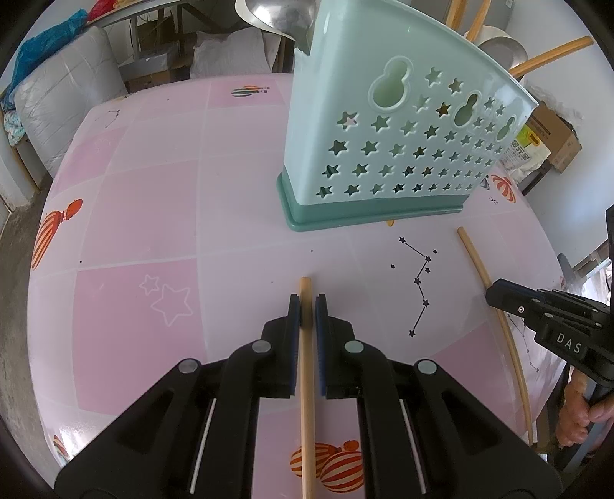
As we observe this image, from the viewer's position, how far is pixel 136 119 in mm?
206

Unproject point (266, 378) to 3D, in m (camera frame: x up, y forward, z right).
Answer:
(-0.042, 0.065, -0.013)

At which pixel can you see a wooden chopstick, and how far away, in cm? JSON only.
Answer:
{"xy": [307, 403], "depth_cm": 10.1}

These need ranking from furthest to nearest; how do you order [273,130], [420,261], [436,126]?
[273,130]
[420,261]
[436,126]

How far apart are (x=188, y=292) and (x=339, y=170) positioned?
0.111 m

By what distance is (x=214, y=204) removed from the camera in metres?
0.158

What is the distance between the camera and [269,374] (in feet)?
0.218

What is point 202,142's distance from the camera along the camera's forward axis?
0.193 m

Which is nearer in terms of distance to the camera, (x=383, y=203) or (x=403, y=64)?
(x=403, y=64)

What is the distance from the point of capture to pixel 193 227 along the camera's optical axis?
145 mm

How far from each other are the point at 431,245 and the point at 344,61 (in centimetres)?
15.4

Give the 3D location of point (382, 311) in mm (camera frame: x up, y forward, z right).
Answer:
(-42, 138, 46)

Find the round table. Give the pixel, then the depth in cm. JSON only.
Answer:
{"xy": [134, 230], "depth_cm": 13.4}

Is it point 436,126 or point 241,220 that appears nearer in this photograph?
point 436,126

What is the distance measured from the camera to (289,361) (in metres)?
0.072

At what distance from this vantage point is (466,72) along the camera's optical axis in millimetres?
75

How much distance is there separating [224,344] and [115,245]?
0.106 meters

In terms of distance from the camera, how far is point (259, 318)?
123 millimetres

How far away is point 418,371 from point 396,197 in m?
0.129

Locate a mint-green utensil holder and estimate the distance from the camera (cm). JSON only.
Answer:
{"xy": [384, 134], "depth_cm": 10.8}
